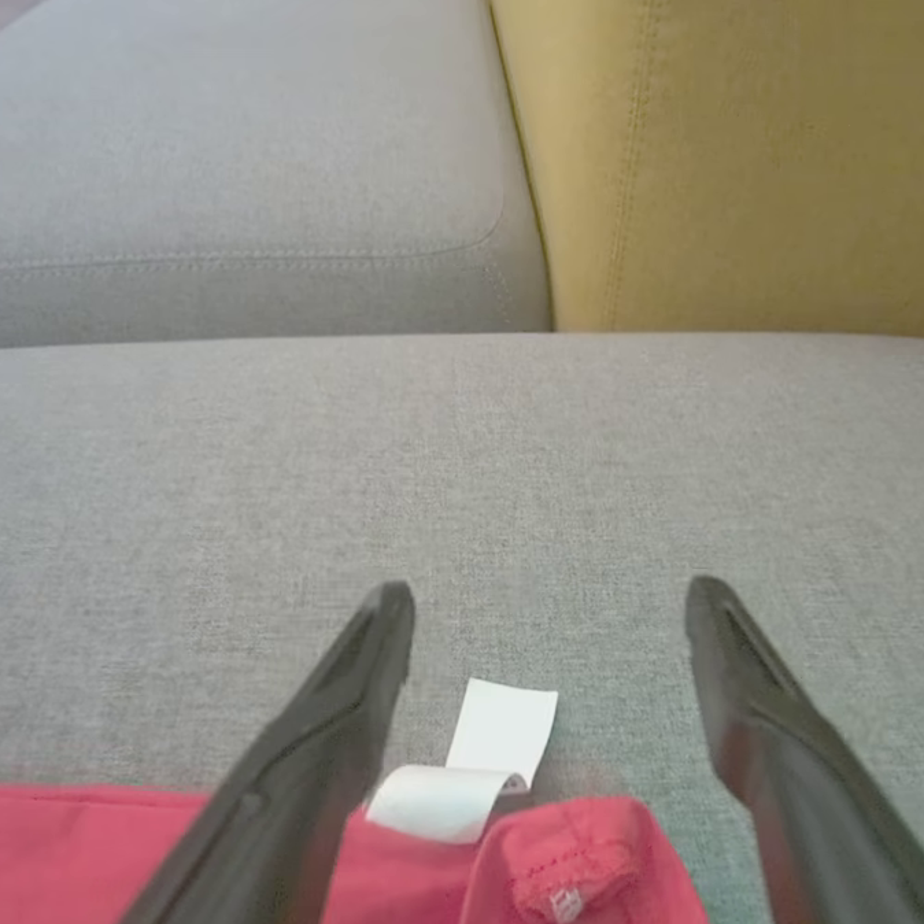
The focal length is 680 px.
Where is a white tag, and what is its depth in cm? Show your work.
Position in the image: (484, 761)
Edge pixels: (412, 835), (537, 691)
Apparent size = √((537 − 412)² + (835 − 691)²) = 191 px
True size ≈ 4.9 cm
Depth = focal length × true size ÷ apparent size = 680 × 4.9 ÷ 191 = 17.4 cm
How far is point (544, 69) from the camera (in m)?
0.468
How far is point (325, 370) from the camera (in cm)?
29.6
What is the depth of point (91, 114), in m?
0.475
